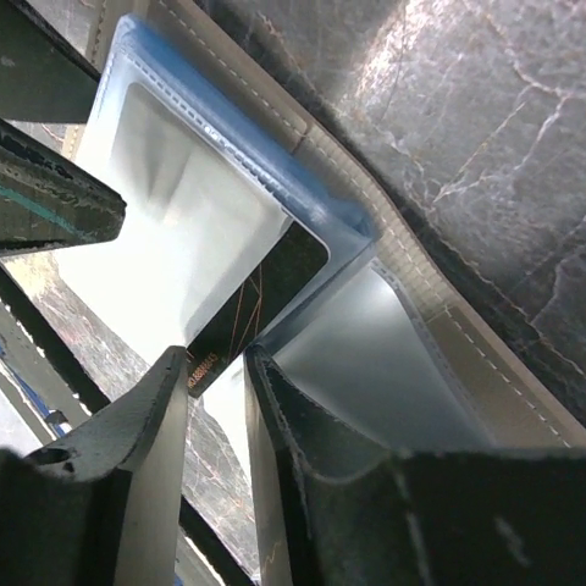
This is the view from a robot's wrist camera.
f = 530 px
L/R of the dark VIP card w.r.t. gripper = right
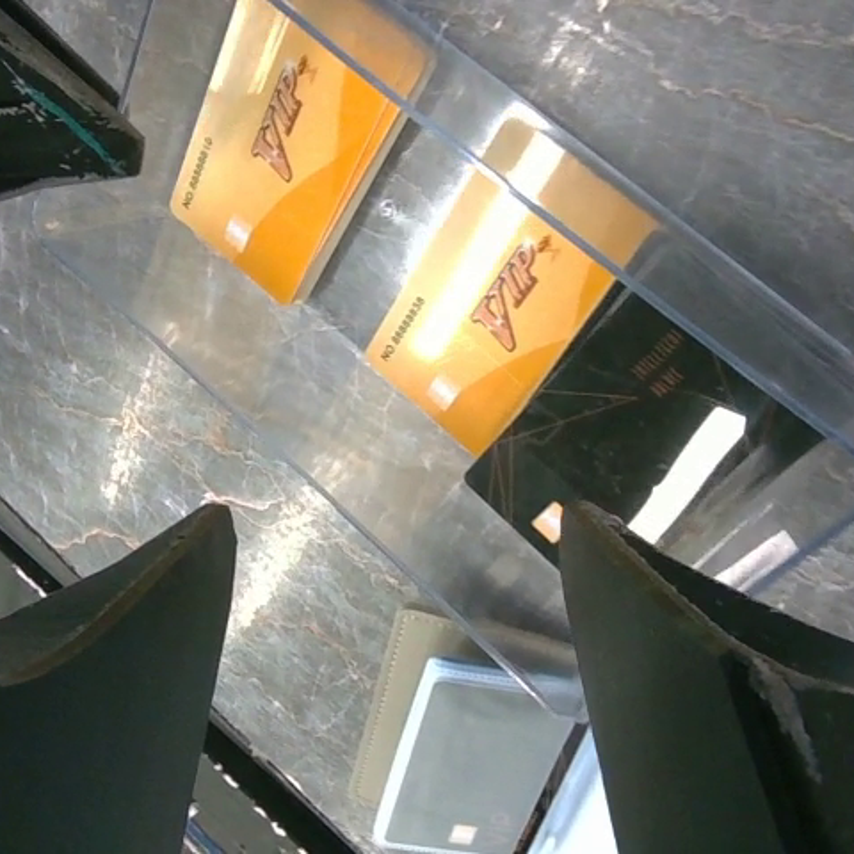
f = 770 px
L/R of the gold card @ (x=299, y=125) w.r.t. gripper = left
